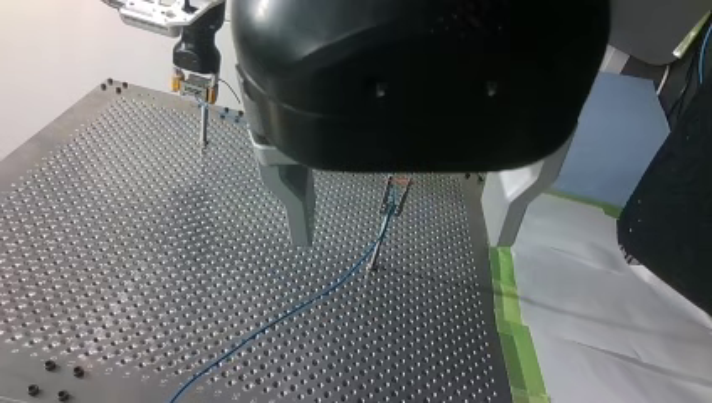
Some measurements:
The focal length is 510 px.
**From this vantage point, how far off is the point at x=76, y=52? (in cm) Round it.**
149 cm

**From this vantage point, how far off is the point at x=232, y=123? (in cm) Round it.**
104 cm

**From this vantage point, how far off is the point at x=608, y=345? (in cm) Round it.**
79 cm

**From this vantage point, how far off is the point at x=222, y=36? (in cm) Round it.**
144 cm

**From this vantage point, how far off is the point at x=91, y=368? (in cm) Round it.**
55 cm

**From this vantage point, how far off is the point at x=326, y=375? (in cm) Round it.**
61 cm

